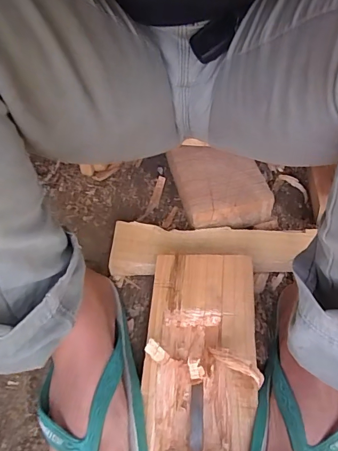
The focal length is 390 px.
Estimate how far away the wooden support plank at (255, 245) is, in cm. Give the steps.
Opposite edges: (111, 245), (308, 245)
Physical size ≈ 26.6 cm
Size in the image = 308 - 111 = 197 px
Distance from the camera = focal length × physical size / size in the image = 390 × 26.6 / 197 = 52.7 cm
